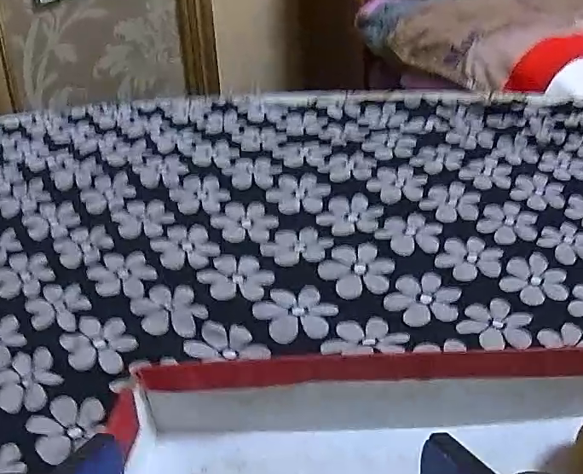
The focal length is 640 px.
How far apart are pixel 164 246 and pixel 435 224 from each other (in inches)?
6.09

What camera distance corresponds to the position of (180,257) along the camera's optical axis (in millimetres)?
345

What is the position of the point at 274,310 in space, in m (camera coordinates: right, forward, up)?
(-0.008, 0.305, -0.035)

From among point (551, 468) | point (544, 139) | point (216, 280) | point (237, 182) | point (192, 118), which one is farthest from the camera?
point (192, 118)

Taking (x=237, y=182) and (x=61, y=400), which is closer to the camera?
(x=61, y=400)

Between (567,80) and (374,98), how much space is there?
0.516 m

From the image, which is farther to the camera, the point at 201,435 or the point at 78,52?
the point at 78,52

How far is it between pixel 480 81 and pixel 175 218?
67.0 centimetres

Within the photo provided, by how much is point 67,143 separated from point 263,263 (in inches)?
8.90

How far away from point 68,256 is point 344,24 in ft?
2.827

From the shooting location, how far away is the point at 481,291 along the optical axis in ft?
1.025

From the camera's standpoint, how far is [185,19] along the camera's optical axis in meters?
0.956

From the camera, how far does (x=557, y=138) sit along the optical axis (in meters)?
0.451

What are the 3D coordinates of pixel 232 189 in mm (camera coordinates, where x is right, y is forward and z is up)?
(-37, 403, 30)

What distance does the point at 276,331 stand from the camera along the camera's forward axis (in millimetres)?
293

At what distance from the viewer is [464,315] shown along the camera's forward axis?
0.975ft

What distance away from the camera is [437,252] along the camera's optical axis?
1.125ft

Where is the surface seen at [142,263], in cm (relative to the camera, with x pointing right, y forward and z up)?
(-8.1, 34.2, -1.4)

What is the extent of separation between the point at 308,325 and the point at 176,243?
4.04 inches

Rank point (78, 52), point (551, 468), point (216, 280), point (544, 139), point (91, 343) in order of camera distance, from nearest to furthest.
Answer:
point (551, 468) < point (91, 343) < point (216, 280) < point (544, 139) < point (78, 52)

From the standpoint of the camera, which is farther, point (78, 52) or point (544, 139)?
point (78, 52)

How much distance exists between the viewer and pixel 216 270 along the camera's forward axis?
336 millimetres

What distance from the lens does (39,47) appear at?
2.662 feet
